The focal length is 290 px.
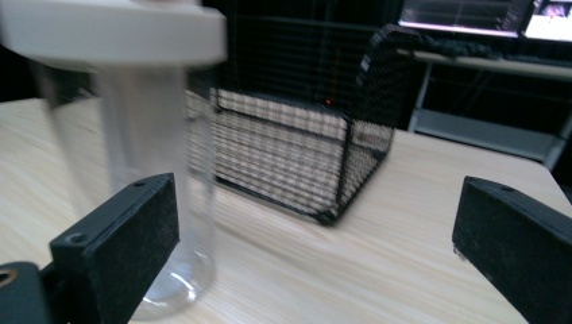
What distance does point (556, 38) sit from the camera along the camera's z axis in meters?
1.402

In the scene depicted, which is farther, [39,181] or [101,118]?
[39,181]

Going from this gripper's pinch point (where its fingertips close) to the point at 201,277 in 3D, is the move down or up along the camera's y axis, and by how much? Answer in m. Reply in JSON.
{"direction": "down", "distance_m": 0.064}

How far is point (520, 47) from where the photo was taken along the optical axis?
4.877ft

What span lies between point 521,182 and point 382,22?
53.87 inches

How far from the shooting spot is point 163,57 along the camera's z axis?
0.365 feet

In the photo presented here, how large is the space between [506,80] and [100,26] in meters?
2.063

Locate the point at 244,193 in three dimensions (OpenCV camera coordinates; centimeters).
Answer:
(-4.1, 3.2, 30.2)

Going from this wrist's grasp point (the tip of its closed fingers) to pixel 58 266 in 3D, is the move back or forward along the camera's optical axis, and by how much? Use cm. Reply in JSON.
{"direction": "back", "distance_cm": 5.8}

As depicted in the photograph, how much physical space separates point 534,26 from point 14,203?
200.1 cm

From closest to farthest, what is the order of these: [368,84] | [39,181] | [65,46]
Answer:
1. [65,46]
2. [368,84]
3. [39,181]

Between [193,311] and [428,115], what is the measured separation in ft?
6.589

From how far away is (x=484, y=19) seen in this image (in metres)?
1.529

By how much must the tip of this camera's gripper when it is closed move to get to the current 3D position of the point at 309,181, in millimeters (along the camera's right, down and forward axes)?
(19, 13, 225)

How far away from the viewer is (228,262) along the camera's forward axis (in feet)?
0.710

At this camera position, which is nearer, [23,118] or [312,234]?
[312,234]

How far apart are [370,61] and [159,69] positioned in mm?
152

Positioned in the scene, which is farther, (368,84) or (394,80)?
(394,80)

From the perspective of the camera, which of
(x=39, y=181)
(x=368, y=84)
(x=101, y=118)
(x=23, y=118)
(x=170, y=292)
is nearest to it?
(x=101, y=118)

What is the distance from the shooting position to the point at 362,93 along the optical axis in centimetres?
21.9

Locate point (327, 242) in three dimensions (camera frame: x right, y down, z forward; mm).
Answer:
(36, 66, 246)

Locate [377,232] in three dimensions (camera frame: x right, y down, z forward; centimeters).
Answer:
(8.3, 6.3, 26.3)

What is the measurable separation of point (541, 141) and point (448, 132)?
0.464m

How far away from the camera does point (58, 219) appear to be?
0.243m

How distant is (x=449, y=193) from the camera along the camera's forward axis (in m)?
0.341

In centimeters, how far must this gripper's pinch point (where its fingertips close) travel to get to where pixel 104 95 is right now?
8.8

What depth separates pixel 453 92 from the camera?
1792 mm
